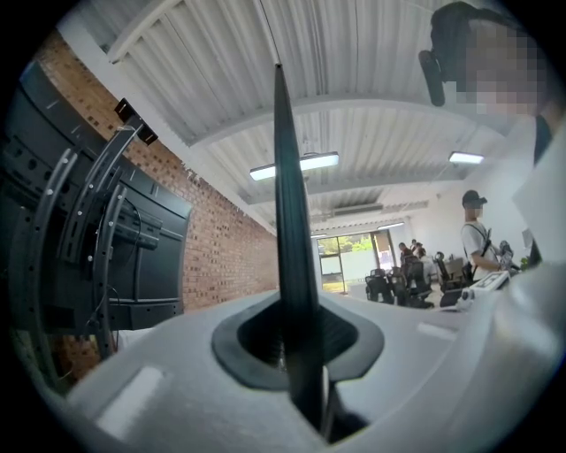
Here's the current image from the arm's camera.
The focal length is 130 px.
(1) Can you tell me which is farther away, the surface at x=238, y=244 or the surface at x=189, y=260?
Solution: surface at x=238, y=244
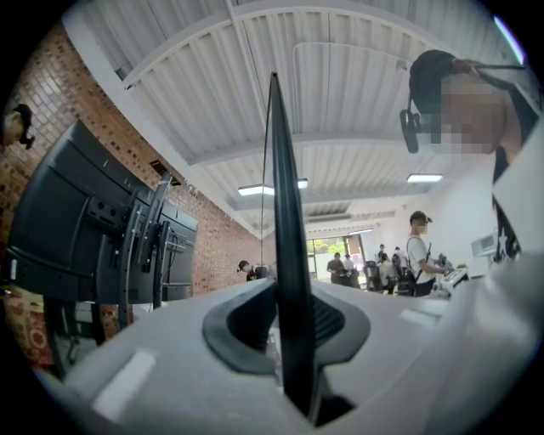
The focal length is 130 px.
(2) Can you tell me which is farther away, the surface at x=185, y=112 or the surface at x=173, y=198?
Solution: surface at x=173, y=198
